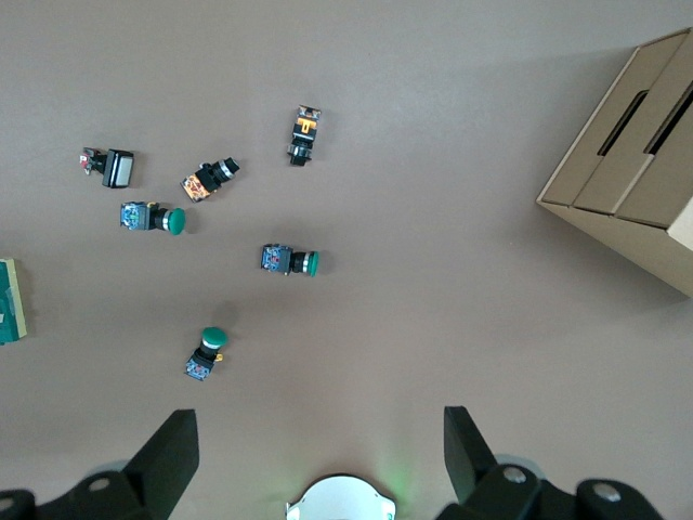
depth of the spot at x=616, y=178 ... 47.1 cm
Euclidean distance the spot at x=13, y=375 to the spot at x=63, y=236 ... 24.9 cm
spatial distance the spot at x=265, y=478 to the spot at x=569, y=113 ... 74.9 cm
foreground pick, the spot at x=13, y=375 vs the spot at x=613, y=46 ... The spot at x=613, y=46
